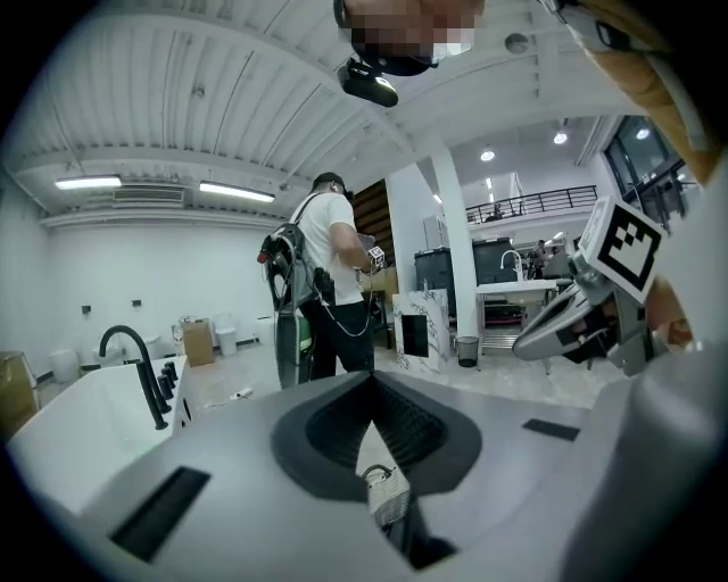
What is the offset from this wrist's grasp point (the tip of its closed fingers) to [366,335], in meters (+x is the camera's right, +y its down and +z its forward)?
(-0.020, 0.183, 0.752)

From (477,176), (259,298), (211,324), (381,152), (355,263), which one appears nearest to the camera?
(355,263)

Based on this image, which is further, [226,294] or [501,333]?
[226,294]

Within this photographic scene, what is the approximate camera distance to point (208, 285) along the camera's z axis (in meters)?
2.557

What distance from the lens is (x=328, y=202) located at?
72.6 centimetres

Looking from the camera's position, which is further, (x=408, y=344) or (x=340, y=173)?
(x=340, y=173)

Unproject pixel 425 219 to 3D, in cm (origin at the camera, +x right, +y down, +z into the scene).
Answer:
(116.2, -143.5, 327.9)

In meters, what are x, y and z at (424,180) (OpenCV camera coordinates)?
(1.380, -2.730, 3.730)

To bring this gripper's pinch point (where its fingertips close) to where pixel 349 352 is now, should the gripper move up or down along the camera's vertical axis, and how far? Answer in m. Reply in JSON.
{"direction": "down", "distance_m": 0.260}

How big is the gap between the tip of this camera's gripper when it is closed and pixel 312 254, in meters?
0.723

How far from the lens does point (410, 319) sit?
1685 mm

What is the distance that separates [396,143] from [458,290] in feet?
7.072

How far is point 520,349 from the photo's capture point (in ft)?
0.504

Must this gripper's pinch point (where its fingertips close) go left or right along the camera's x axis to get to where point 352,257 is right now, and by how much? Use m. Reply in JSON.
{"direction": "left", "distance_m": 0.083}

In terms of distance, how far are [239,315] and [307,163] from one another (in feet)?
10.090

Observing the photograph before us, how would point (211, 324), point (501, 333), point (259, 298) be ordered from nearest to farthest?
point (501, 333) < point (211, 324) < point (259, 298)

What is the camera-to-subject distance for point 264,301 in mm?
3396

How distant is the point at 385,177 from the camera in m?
2.504

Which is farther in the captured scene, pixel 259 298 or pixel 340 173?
pixel 259 298

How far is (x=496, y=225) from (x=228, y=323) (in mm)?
8898

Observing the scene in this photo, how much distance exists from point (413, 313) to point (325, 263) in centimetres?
114.1

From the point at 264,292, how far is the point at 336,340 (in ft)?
11.010

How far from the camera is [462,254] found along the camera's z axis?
67.43 inches

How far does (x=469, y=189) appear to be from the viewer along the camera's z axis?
670.3cm

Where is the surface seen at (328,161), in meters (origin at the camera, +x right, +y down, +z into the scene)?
(-0.628, -1.966, 2.239)

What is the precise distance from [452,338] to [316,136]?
302.7cm

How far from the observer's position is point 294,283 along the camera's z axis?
0.660 meters
